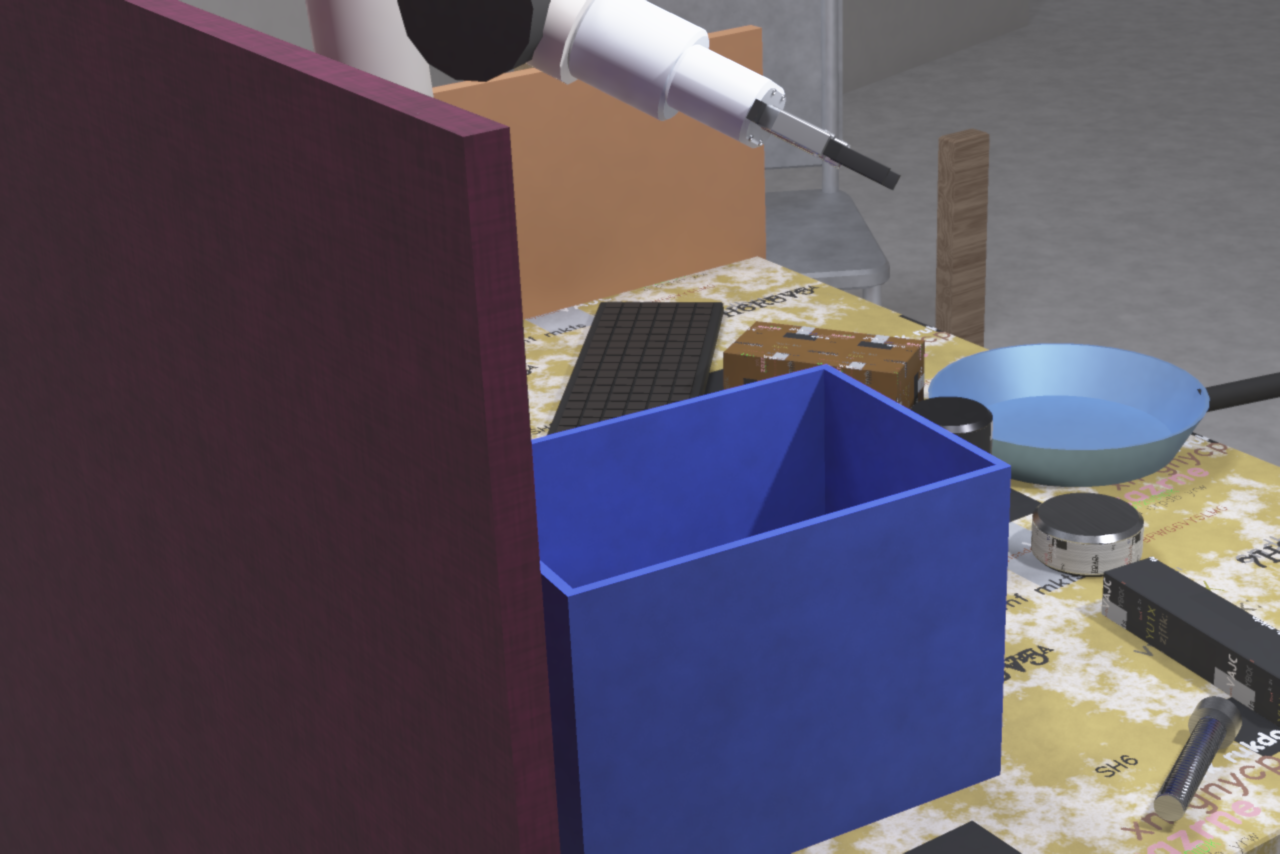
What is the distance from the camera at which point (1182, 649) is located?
141.9cm

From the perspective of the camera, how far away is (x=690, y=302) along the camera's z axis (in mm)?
2096

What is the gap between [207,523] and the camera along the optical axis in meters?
1.117

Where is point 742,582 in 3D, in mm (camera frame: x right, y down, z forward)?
(58, 88, 1149)

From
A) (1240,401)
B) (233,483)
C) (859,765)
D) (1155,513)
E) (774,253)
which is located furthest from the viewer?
(774,253)

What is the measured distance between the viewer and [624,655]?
1126mm

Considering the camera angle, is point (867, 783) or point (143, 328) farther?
point (867, 783)

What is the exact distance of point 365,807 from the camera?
1.024 meters

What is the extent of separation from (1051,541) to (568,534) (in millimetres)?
429

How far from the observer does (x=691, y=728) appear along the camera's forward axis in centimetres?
116.7

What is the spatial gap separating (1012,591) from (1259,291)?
2.786 meters

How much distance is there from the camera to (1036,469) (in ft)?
5.535

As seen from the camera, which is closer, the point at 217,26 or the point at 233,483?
the point at 217,26

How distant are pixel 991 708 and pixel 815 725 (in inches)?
5.38

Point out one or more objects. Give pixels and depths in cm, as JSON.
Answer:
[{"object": "bolt", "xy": [1197, 754], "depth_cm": 127.8}]

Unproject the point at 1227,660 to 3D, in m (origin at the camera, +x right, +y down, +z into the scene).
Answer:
(0.400, 0.159, 1.378)

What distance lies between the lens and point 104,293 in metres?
1.165

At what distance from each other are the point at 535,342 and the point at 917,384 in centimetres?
42.5
